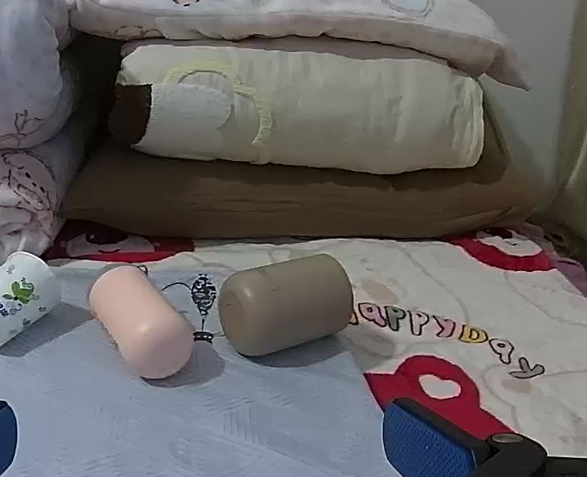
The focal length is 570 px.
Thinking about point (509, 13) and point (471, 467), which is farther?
point (509, 13)

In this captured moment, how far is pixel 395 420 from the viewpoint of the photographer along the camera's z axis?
0.129 m

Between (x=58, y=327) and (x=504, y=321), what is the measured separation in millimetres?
501

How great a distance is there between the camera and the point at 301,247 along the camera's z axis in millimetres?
740

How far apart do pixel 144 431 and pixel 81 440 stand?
48mm

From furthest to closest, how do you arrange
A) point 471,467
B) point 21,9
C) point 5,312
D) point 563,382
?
point 563,382
point 21,9
point 5,312
point 471,467

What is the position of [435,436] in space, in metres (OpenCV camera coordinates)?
(0.030, 0.040, 0.111)

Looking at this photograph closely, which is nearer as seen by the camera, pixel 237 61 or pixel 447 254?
pixel 237 61

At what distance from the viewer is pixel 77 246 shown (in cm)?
70.3

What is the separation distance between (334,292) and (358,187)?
0.284m

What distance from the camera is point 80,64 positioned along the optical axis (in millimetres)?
715

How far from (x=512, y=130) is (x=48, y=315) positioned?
115.8cm

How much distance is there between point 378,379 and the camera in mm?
536

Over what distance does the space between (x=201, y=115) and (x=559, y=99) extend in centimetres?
102.5

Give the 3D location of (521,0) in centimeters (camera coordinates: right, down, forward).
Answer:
(54.7, -55.3, 117.3)

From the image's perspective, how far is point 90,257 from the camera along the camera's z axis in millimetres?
676

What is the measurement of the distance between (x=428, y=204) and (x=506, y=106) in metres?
0.657

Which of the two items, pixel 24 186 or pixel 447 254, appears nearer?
pixel 24 186

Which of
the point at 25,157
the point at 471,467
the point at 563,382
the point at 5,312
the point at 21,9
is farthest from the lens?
the point at 25,157

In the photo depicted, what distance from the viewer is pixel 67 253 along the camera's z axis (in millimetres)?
694

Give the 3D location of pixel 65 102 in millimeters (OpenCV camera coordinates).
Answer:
(-280, -175, 656)

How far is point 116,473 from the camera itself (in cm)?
35.6

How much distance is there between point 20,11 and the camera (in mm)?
509
